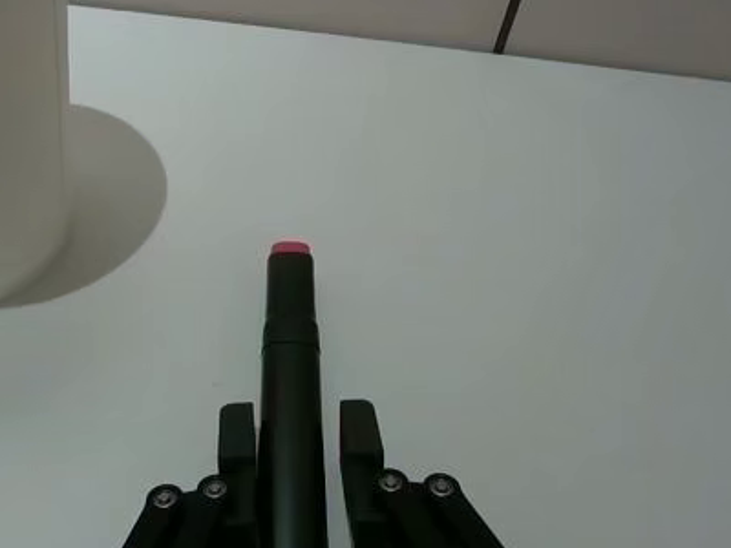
Q: How far into the scene is the surface at 53,395, counting from the camera? In meters, please.
A: 0.185
Q: So is the pen at 293,315 further from the camera than 0.09 metres, would you say?
A: yes
Q: Find the distance between the surface at 501,232 and the camera. In meters, please.
A: 0.242
Q: How far off is the surface at 136,351 from whoever took this picture? In meters, please.
A: 0.195
Q: Between the pen at 293,315 and the surface at 260,196, what's the distance? In meters, please.
A: 0.068
Q: Distance from camera: which is greater, the surface at 61,63 or the surface at 260,196?
A: surface at 260,196
Q: Let me know the depth of the surface at 287,198. In meters, please.
A: 0.238
Q: Tell me how far into the scene the surface at 355,424 sits, measured from the camera. In meters, please.
A: 0.159
